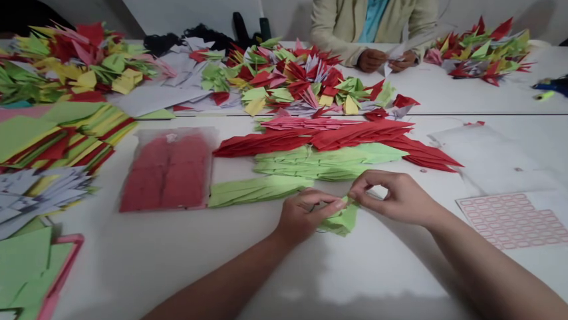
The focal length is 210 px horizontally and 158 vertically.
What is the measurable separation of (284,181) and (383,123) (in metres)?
0.258

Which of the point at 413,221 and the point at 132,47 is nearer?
the point at 413,221

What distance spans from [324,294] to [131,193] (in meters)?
0.380

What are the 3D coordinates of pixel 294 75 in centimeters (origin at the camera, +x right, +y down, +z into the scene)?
(3.2, -28.2, 56.4)

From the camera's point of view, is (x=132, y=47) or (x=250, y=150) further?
(x=132, y=47)

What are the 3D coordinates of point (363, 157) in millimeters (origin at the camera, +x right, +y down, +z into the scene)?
(149, -7, 375)

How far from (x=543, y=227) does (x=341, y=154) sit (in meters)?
0.397

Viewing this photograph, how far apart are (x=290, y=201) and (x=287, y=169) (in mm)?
128

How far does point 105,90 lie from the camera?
2.078 feet

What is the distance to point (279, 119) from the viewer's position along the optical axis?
0.443 metres

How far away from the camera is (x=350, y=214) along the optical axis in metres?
0.291

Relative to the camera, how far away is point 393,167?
1.352 ft

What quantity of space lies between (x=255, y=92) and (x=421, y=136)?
1.386 ft

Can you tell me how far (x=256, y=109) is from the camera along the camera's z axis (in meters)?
0.544

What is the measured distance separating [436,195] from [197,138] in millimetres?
504

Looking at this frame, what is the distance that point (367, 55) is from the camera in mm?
622

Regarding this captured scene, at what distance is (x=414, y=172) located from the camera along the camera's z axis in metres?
0.404

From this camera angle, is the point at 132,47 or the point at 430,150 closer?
the point at 430,150

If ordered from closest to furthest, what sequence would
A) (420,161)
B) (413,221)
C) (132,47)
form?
(413,221)
(420,161)
(132,47)

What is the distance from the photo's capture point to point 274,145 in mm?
410

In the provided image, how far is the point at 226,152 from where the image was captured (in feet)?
1.480

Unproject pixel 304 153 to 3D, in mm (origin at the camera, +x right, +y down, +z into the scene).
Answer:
(42, -16, 411)

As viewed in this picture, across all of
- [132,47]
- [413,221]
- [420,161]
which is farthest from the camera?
[132,47]
